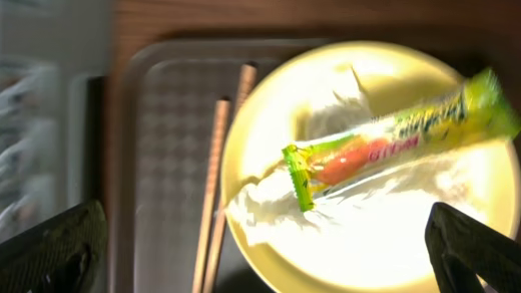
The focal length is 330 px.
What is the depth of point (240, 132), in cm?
23.4
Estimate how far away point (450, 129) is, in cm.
19.1
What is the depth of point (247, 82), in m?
0.25
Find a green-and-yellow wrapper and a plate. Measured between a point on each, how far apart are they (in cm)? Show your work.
Green-and-yellow wrapper: pixel (470, 116), depth ≈ 18.8 cm
Plate: pixel (403, 76), depth ≈ 21.2 cm
Offset in the image plane ≈ 3.9 cm
Depth offset = 21.2 - 18.8 = 2.4 cm
Distance = sqrt(offset in the image plane^2 + depth offset^2) = sqrt(3.9^2 + 2.4^2) = 4.6 cm
